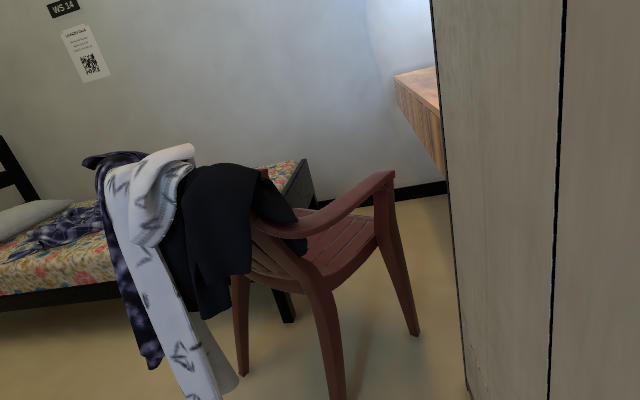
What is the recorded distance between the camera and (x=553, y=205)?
0.832 feet

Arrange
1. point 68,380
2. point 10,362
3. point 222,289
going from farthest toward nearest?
point 10,362, point 68,380, point 222,289

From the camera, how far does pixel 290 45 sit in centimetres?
181.7

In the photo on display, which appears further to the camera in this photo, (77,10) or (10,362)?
(77,10)

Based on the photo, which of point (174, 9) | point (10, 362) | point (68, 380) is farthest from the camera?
point (174, 9)

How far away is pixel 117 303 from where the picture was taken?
1.759 meters

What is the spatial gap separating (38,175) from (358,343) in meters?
2.622

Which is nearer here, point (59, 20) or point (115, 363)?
point (115, 363)

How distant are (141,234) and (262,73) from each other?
5.256 feet

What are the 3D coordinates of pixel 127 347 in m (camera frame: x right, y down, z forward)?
(-0.832, 0.637, 1.405)

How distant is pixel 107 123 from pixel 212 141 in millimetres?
721

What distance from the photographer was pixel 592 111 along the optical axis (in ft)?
0.622

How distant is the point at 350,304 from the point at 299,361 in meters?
0.310

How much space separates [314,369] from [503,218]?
919mm

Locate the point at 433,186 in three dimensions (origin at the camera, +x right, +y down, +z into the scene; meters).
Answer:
(0.708, -0.084, 2.029)

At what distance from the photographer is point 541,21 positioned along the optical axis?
22.7 centimetres

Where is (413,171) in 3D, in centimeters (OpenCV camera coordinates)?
(58.1, -17.7, 201.9)

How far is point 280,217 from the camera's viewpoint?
0.605m

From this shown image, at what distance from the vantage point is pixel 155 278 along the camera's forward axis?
580mm

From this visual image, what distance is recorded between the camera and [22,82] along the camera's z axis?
6.917 ft

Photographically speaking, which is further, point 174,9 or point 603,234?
point 174,9

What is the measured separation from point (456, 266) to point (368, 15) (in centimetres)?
148.3

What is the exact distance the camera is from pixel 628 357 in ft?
0.638
